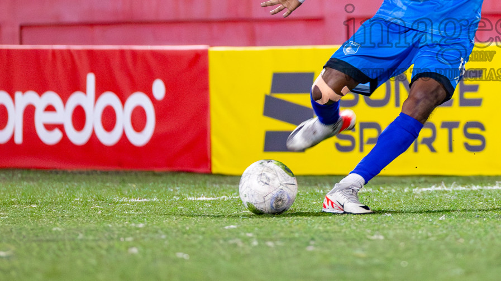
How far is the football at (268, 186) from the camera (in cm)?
940.6
